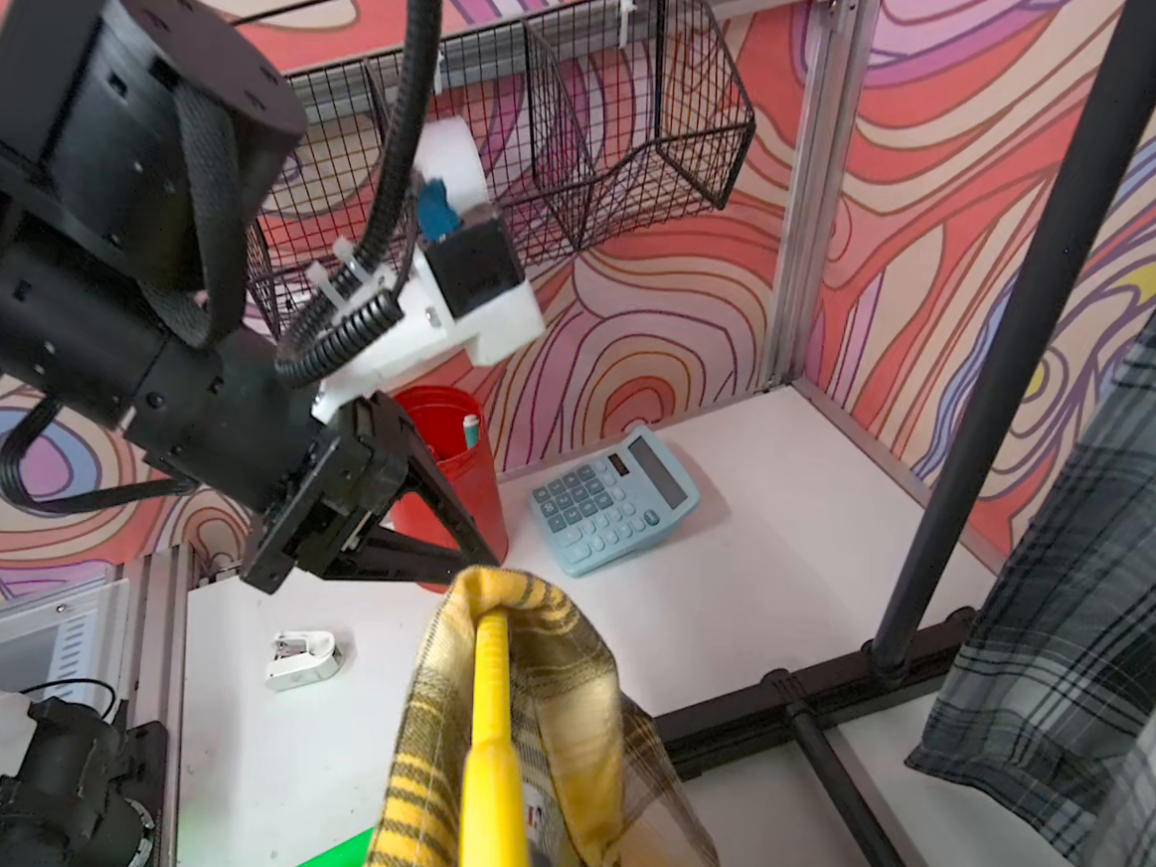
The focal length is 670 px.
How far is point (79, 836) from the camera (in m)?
0.432
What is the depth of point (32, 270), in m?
0.211
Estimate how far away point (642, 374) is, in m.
0.788
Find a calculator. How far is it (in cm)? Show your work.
Position in the image: (611, 505)
Edge pixels: (549, 543), (681, 465)
Size in the image = sqrt((681 - 549)^2 + (543 - 465)^2) = 153 px
Actual size: about 14.9 cm
Depth = focal length * actual size / size in the image = 670 * 14.9 / 153 = 65.2 cm
